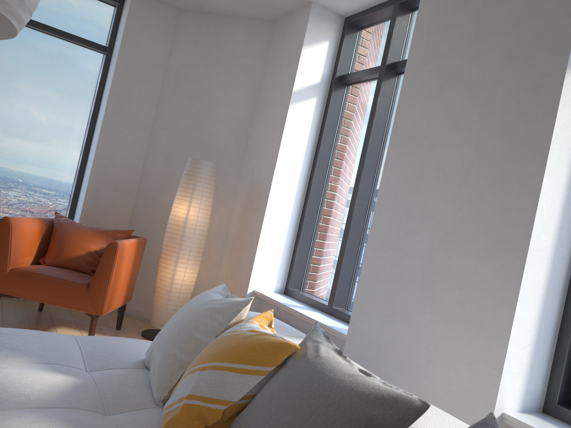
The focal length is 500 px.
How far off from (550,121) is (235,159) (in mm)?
2981

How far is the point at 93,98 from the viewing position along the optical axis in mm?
5006

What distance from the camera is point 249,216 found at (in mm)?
4259

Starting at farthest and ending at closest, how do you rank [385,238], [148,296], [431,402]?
[148,296] → [385,238] → [431,402]

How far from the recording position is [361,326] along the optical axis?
282cm

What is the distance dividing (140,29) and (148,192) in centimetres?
154

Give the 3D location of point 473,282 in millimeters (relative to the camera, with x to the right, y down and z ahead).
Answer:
(847, 309, 2256)

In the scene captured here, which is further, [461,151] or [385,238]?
[385,238]

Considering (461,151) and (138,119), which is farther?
(138,119)

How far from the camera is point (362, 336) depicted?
2.80m

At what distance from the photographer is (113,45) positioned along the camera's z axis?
16.2ft

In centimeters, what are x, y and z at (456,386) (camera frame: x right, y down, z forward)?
(76, 77, 222)

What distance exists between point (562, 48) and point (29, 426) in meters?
2.41

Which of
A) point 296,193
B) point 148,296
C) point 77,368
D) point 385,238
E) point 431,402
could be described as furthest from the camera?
point 148,296

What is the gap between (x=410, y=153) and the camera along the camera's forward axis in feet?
9.07

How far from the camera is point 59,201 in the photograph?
16.2 ft

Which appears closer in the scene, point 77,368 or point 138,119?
point 77,368

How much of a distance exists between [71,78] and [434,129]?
375cm

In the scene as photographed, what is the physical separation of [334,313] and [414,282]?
114 cm

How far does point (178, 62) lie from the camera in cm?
485

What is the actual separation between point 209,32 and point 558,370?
4.04 meters

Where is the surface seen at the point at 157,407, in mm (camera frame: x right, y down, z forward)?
(-455, 691, 1785)

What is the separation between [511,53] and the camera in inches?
91.7
